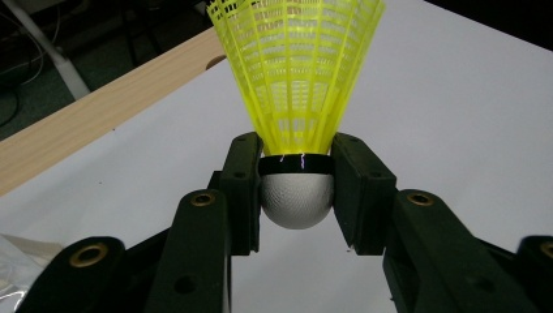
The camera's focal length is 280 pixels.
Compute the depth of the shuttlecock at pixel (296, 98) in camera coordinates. ~8.2 centimeters
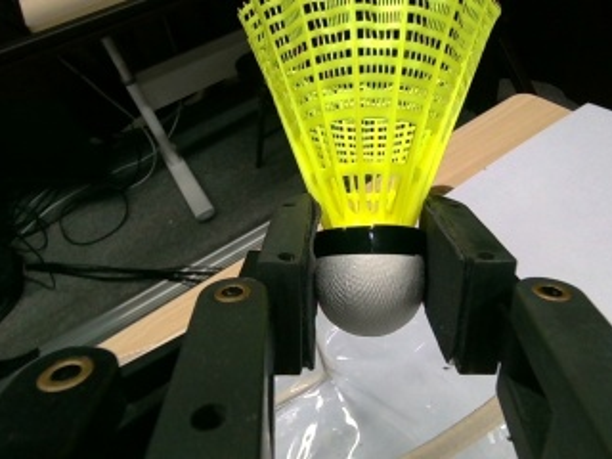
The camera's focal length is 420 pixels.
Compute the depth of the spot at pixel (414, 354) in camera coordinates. ~35.2 centimeters
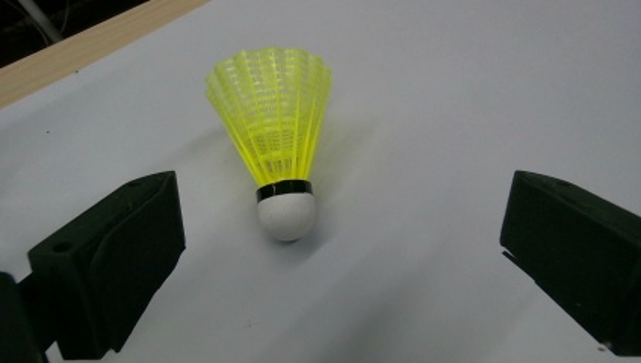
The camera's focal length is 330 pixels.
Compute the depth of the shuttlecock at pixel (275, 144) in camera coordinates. ~14.7 centimeters
